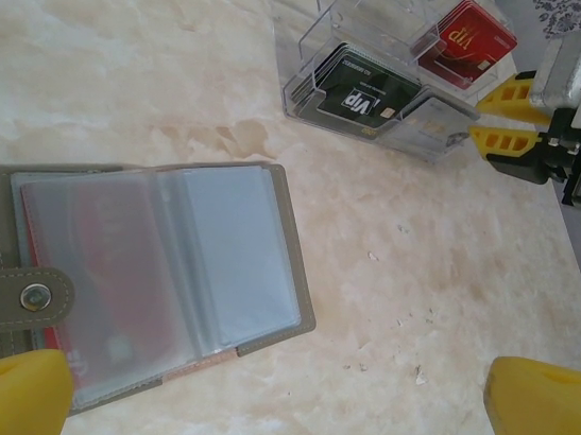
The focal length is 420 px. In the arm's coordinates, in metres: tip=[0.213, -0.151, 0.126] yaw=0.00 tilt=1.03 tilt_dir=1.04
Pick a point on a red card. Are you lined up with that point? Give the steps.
Red card: pixel (102, 282)
Going straight down, the gripper lands at: (111, 379)
Offset right in the picture ≈ -0.009 m
Offset up in the picture ≈ 0.038 m
Picture right, in the arm's axes = (cos(yaw), sin(yaw)) = (cos(0.00), sin(0.00)) = (1.000, 0.000)
Picture up, in the arm's axes = (-sin(yaw), cos(yaw)) = (0.000, 1.000)
Move = offset right × picture right + offset up × picture up = -0.009 × (1.000, 0.000) + 0.038 × (0.000, 1.000) = (-0.009, 0.038) m
Goal = tip + move = (0.213, -0.151) + (-0.009, 0.038) = (0.204, -0.113) m
Distance to move = √((-0.009)² + 0.038²) = 0.039 m
Lined up (within 0.02 m)? 0.039 ≥ 0.02, so no
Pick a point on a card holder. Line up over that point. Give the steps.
Card holder: pixel (154, 272)
Going straight down, the gripper lands at: (111, 379)
Offset right in the picture ≈ 0.013 m
Offset up in the picture ≈ 0.047 m
Picture right, in the arm's axes = (cos(yaw), sin(yaw)) = (cos(0.00), sin(0.00)) = (1.000, 0.000)
Picture up, in the arm's axes = (-sin(yaw), cos(yaw)) = (0.000, 1.000)
Move = offset right × picture right + offset up × picture up = 0.013 × (1.000, 0.000) + 0.047 × (0.000, 1.000) = (0.013, 0.047) m
Goal = tip + move = (0.213, -0.151) + (0.013, 0.047) = (0.226, -0.104) m
Distance to move = √(0.013² + 0.047²) = 0.049 m
Already lined up (within 0.02 m)? 0.049 ≥ 0.02, so no
